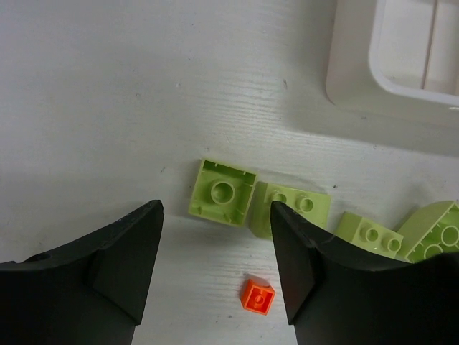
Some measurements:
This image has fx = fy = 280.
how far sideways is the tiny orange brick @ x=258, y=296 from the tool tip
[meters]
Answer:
right by 0.022 meters
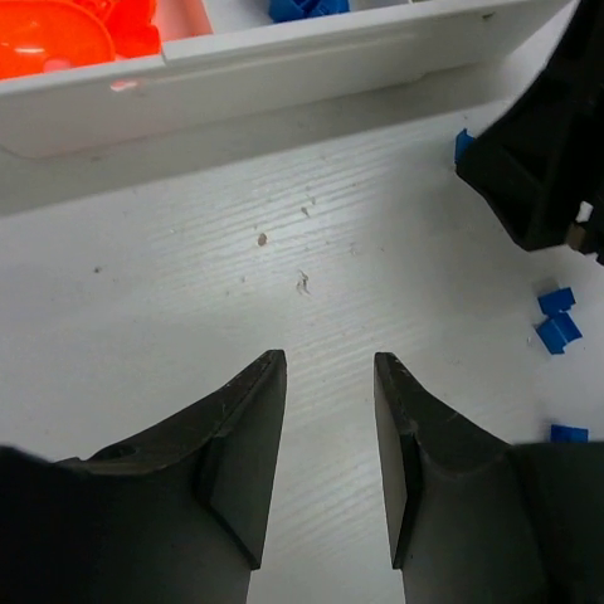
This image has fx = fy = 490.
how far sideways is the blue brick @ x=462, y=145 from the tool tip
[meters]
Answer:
right by 0.061 meters
